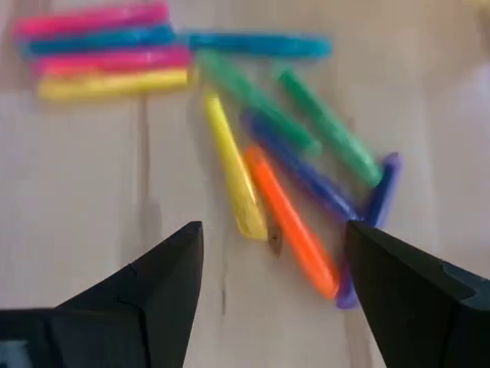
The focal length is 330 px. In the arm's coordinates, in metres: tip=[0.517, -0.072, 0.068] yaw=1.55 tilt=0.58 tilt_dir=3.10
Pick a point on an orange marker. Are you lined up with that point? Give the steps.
Orange marker: pixel (313, 259)
Where the gripper would land: (266, 245)
Error right in the image ≈ 0.024 m
Error up in the image ≈ -0.007 m
Image right, in the arm's axes = (cos(yaw), sin(yaw)) = (cos(1.55), sin(1.55)) = (0.021, 1.000)
Image up, in the arm's axes = (-sin(yaw), cos(yaw)) = (-1.000, 0.021)
Move = error right × image right + error up × image up = 0.024 × (0.021, 1.000) + (-0.007) × (-1.000, 0.021) = (0.008, 0.024) m
Goal = tip + move = (0.517, -0.072) + (0.008, 0.024) = (0.525, -0.048) m
Distance to move = √(0.008² + 0.024²) = 0.025 m
Lined up (within 0.02 m)? 0.025 ≥ 0.02, so no
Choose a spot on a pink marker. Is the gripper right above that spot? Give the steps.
Pink marker: pixel (167, 56)
Where the gripper would land: (266, 245)
Error right in the image ≈ -0.055 m
Error up in the image ≈ 0.105 m
Image right, in the arm's axes = (cos(yaw), sin(yaw)) = (cos(1.55), sin(1.55)) = (0.021, 1.000)
Image up, in the arm's axes = (-sin(yaw), cos(yaw)) = (-1.000, 0.021)
Move = error right × image right + error up × image up = -0.055 × (0.021, 1.000) + 0.105 × (-1.000, 0.021) = (-0.106, -0.053) m
Goal = tip + move = (0.517, -0.072) + (-0.106, -0.053) = (0.411, -0.125) m
Distance to move = √((-0.106)² + (-0.053)²) = 0.119 m
Lined up (within 0.02 m)? 0.119 ≥ 0.02, so no
